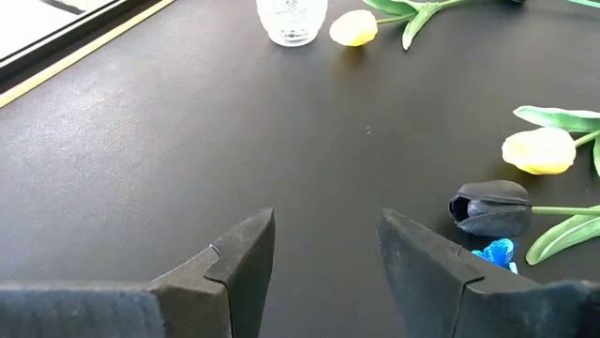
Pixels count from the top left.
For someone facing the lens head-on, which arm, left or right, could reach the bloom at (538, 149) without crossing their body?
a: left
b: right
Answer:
a
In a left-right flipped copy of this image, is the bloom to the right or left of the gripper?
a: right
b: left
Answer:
b
